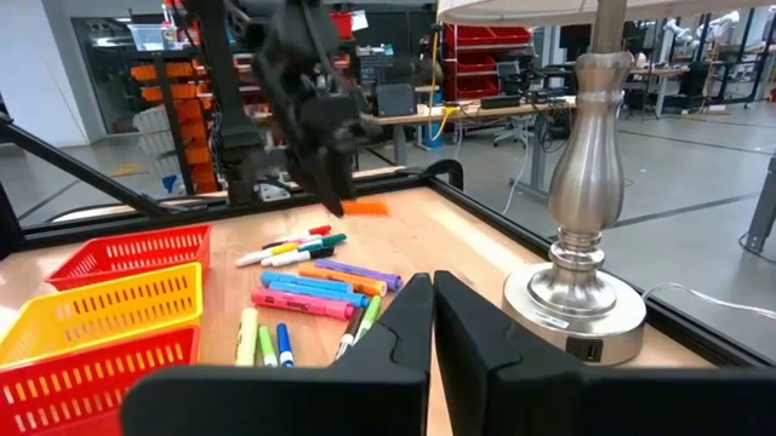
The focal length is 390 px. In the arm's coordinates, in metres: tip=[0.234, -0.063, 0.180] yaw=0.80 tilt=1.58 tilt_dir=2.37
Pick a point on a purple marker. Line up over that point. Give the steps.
Purple marker: at (392, 279)
Spot straight below the gripper: below the picture
Offset right in the picture ~ -0.022 m
Offset up in the picture ~ 0.315 m
Picture right, in the arm's axes = (cos(yaw), sin(yaw)) = (cos(0.80), sin(0.80)) = (0.697, 0.717)
Picture up, in the arm's axes = (-sin(yaw), cos(yaw)) = (-0.717, 0.697)
Move = offset right * picture right + offset up * picture up = -0.022 * (0.697, 0.717) + 0.315 * (-0.717, 0.697) = (-0.241, 0.204) m
Target = tip + move = (0.234, -0.063) + (-0.241, 0.204) = (-0.007, 0.141) m
Length of the move = sqrt((-0.241)**2 + 0.204**2) = 0.316 m
Lined up to begin with (within 0.02 m)? 0.316 >= 0.02, so no
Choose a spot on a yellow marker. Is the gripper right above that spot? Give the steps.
Yellow marker: at (249, 321)
Spot straight below the gripper: below the picture
Offset right in the picture ~ -0.163 m
Offset up in the picture ~ 0.234 m
Picture right, in the arm's axes = (cos(yaw), sin(yaw)) = (cos(0.80), sin(0.80)) = (0.697, 0.717)
Picture up, in the arm's axes = (-sin(yaw), cos(yaw)) = (-0.717, 0.697)
Move = offset right * picture right + offset up * picture up = -0.163 * (0.697, 0.717) + 0.234 * (-0.717, 0.697) = (-0.281, 0.046) m
Target = tip + move = (0.234, -0.063) + (-0.281, 0.046) = (-0.047, -0.017) m
Length of the move = sqrt((-0.281)**2 + 0.046**2) = 0.285 m
Lined up (within 0.02 m)? 0.285 >= 0.02, so no
